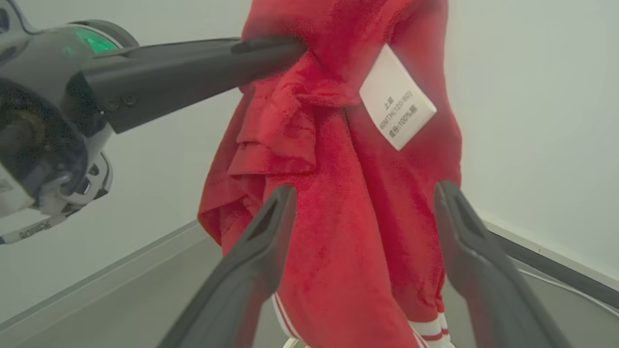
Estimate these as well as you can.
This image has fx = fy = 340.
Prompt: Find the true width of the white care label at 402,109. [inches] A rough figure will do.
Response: 1 inch

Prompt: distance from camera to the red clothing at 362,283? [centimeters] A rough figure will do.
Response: 12 centimeters

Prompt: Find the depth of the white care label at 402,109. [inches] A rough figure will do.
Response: 5 inches

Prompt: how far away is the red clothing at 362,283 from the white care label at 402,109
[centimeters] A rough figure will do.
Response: 6 centimeters

